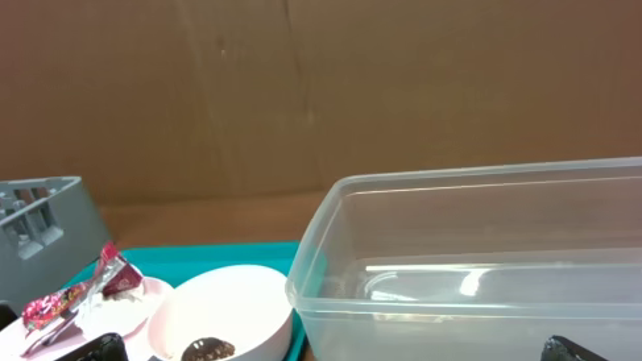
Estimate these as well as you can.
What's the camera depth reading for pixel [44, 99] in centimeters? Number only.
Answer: 69.2
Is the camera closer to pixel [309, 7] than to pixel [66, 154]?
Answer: Yep
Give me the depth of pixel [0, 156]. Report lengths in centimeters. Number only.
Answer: 76.3
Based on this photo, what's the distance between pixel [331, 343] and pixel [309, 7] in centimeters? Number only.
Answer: 43.2
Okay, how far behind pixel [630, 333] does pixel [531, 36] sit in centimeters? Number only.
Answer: 29.9
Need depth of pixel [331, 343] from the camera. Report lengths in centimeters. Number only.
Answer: 26.2
